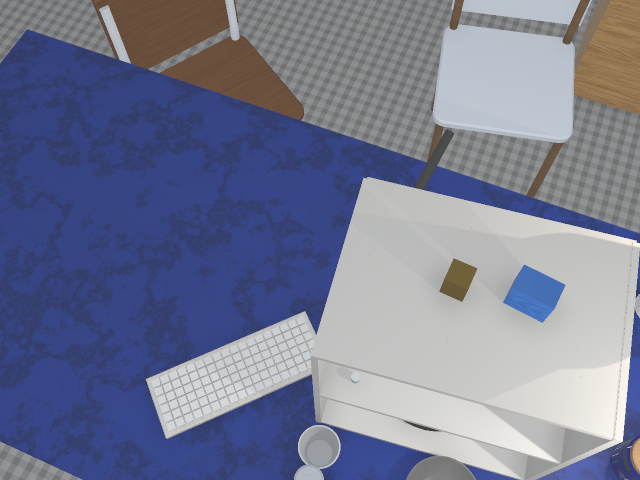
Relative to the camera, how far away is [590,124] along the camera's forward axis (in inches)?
105.86

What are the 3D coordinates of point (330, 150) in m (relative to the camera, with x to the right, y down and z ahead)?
(0.026, -0.217, 1.650)

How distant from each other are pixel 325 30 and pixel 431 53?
1.523ft

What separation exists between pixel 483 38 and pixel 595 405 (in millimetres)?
1659

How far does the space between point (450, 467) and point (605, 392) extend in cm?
47.1

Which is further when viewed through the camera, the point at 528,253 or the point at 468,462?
the point at 468,462

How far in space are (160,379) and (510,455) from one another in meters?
0.715

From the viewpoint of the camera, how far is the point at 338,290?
989 millimetres

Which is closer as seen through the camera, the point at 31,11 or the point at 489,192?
the point at 489,192

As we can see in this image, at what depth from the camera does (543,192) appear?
2.556 metres

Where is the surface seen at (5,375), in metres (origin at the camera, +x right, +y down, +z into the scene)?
(-0.655, 0.282, 1.415)

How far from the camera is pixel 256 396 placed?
1376 mm

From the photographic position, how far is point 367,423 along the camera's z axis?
1353 millimetres

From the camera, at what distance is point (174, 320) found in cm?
146.3

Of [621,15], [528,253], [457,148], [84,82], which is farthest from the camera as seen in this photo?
[457,148]

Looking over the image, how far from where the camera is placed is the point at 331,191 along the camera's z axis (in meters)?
1.599

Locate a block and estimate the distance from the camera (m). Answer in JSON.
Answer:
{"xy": [534, 293], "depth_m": 0.922}

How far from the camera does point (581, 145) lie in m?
2.646

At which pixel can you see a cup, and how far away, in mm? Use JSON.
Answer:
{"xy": [319, 446], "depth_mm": 1341}
